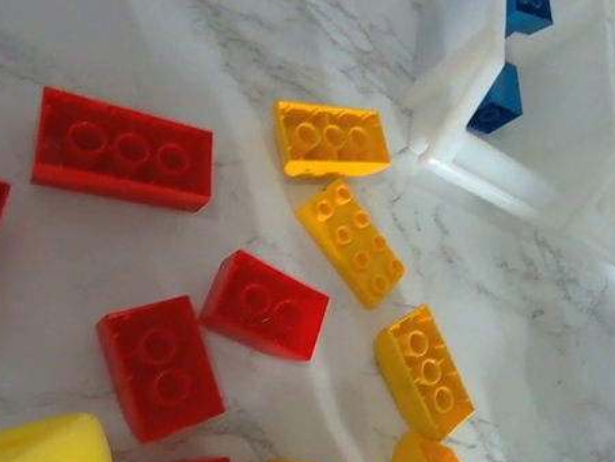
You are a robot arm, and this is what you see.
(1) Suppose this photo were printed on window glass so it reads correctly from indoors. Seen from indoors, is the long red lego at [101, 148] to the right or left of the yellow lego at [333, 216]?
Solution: left
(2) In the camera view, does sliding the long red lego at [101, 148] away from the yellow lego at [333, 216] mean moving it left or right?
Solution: left
